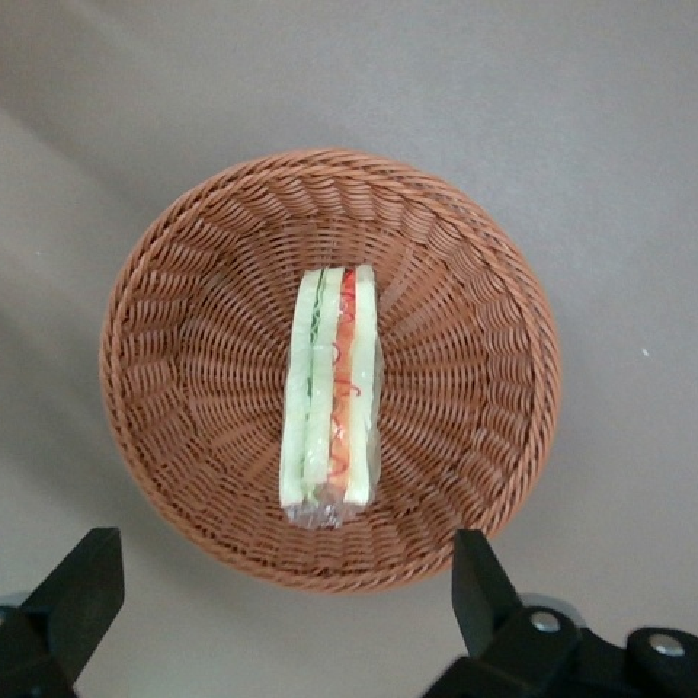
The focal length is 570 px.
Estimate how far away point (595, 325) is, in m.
0.38
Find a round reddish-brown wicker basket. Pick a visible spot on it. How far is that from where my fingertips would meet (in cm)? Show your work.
Where the fingertips would meet: pixel (292, 537), depth ≈ 16.3 cm
Round reddish-brown wicker basket: pixel (202, 301), depth ≈ 39.5 cm
Forward = object depth - fingertip depth = 39.5 - 16.3 = 23.2 cm
Right of the fingertips ≈ -8.0 cm
Down from the fingertips ≈ -9.1 cm
Total distance = sqrt(forward^2 + right^2 + down^2) = sqrt(23.2^2 + (-8.0)^2 + (-9.1)^2) = 26.2 cm
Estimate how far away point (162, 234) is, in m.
0.34
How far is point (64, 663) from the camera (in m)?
0.12
